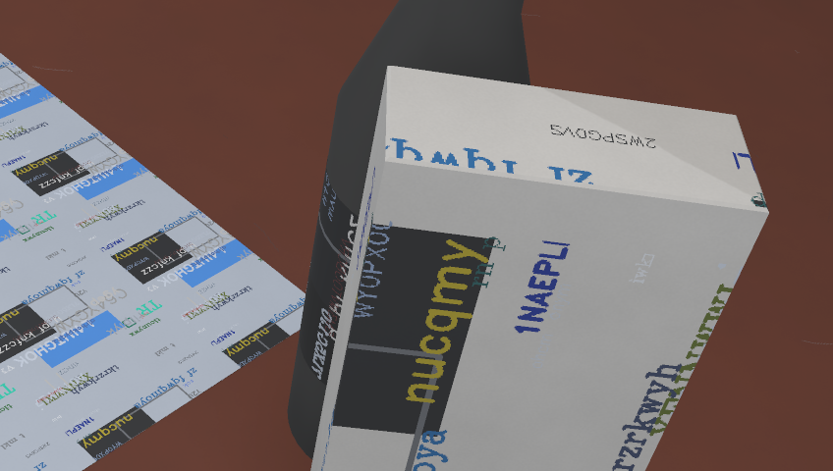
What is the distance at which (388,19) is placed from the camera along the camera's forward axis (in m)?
0.340

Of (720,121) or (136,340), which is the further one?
(136,340)

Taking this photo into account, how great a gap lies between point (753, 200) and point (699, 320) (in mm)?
39

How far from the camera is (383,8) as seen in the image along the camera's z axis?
66.5cm

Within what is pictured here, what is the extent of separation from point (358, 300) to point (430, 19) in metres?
0.077

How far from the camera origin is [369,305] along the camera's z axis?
0.314 metres

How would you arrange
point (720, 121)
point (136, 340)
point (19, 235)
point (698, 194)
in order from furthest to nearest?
1. point (19, 235)
2. point (136, 340)
3. point (720, 121)
4. point (698, 194)

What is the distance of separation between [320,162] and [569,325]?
258 millimetres

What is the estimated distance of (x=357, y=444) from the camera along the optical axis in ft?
1.151

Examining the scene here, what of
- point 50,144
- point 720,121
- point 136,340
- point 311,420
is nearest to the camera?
point 720,121

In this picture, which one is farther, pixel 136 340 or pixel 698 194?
pixel 136 340

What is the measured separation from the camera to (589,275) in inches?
12.08

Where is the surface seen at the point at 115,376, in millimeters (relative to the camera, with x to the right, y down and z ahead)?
(-109, 51, 444)

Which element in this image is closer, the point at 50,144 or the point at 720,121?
the point at 720,121

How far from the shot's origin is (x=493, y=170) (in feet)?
0.938

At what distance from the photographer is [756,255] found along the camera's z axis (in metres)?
0.562

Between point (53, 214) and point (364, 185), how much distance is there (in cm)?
21.2

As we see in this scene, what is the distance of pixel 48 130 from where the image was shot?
0.540 metres

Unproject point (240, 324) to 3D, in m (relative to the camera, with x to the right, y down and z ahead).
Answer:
(-0.068, 0.034, 0.474)

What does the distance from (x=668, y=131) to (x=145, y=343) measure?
0.231 m

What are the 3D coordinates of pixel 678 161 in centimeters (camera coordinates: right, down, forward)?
(6.4, -1.8, 30.1)

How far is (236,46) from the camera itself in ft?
2.014

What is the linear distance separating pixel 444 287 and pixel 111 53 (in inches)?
13.25
